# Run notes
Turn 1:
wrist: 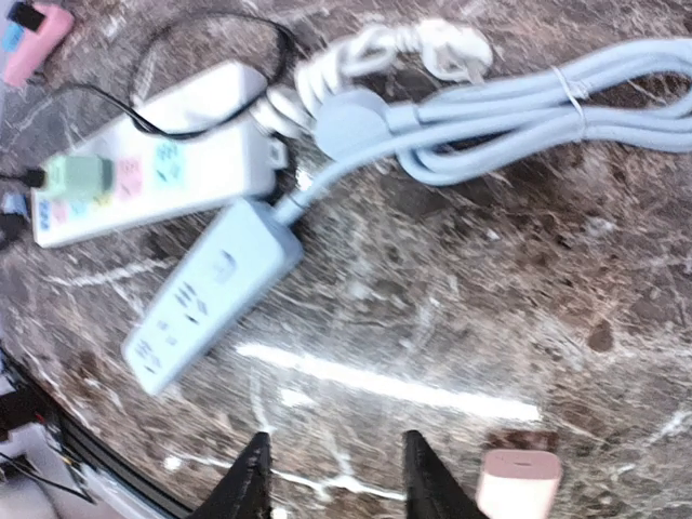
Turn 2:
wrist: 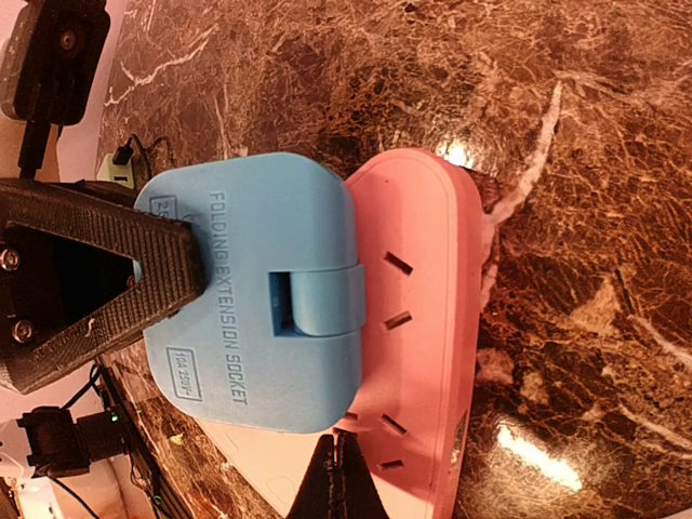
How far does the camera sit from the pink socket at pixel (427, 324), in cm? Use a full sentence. In camera coordinates, the pink socket at pixel (427, 324) has a depth of 8.2 cm.
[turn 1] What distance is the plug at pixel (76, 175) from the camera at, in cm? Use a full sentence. Measured from the camera, the plug at pixel (76, 175) is 20.8 cm away.
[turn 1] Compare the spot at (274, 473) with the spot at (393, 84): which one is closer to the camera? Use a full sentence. From the camera's viewpoint, the closer of the spot at (274, 473) and the spot at (393, 84) is the spot at (393, 84).
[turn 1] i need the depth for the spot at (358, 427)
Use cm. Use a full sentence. The spot at (358, 427) has a depth from the camera of 20.9 cm.
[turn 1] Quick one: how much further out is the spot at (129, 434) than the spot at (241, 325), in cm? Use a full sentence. Relative to the camera, the spot at (129, 434) is deeper than the spot at (241, 325) by 8.1 cm.
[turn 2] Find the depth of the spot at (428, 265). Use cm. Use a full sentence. The spot at (428, 265) appears at a camera distance of 8.0 cm.
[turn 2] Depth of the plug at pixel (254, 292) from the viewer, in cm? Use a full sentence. From the lens, the plug at pixel (254, 292) is about 8.1 cm away.
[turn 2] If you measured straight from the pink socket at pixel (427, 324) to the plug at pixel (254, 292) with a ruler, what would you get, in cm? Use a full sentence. Going straight from the pink socket at pixel (427, 324) to the plug at pixel (254, 292) covers 4.0 cm.
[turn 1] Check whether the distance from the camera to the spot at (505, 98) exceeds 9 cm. Yes
